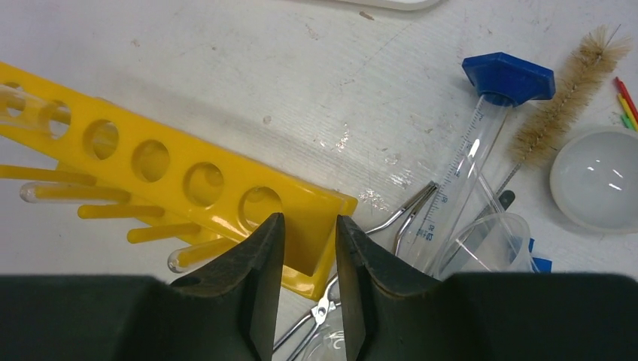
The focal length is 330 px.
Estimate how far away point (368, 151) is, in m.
0.240
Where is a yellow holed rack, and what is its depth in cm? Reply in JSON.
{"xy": [138, 171], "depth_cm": 16.8}
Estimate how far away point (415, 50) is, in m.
0.241
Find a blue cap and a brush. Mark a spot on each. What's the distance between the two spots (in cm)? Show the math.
Blue cap: at (505, 77), depth ≈ 19.0 cm
Brush: at (592, 60), depth ≈ 20.7 cm
Offset in the image plane ≈ 6.8 cm
Depth offset = 20.7 − 19.0 = 1.7 cm
Straight-line distance = √(offset in the image plane² + depth offset²) = √(6.8² + 1.7²) = 7.0 cm
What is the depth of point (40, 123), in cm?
17.6
